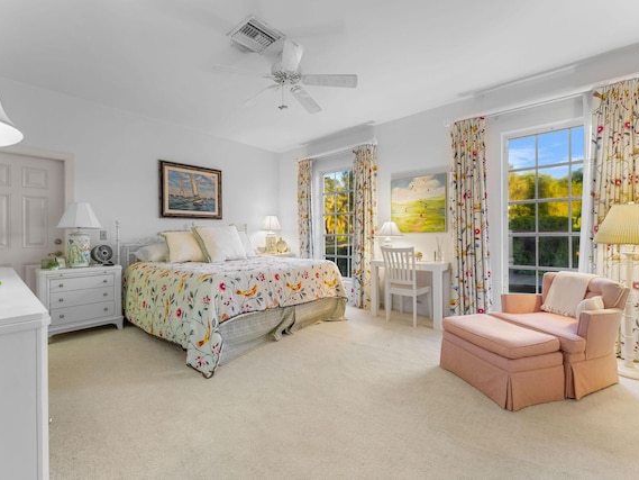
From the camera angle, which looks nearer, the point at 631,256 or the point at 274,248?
the point at 631,256

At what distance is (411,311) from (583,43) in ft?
10.4

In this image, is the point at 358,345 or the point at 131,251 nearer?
the point at 358,345

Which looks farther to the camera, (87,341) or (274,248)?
(274,248)

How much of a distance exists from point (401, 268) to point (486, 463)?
7.62ft

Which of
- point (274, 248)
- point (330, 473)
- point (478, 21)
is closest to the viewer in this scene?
point (330, 473)

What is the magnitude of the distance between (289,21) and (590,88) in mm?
2643

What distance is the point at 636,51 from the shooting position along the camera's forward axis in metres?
2.58

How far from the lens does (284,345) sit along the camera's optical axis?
295cm

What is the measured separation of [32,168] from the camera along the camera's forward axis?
3257 millimetres

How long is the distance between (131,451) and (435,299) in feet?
9.86

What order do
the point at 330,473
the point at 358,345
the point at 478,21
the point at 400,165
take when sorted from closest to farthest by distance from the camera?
the point at 330,473 < the point at 478,21 < the point at 358,345 < the point at 400,165

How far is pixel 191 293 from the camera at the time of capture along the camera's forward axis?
2.58m

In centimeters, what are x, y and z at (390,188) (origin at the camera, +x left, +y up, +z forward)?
(-98, 71, 429)

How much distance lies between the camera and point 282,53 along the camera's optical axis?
2.40m

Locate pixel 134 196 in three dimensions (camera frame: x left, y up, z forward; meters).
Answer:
(2.34, 0.55, 3.91)

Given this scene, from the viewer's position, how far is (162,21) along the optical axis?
221cm

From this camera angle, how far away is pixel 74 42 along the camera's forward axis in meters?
2.42

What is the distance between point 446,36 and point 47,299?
4.18m

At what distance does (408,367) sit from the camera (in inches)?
97.6

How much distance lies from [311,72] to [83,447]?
3.17 meters

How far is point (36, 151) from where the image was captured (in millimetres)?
3197

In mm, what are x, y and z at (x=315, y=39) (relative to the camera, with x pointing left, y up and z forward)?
(35, 1561, 2419)
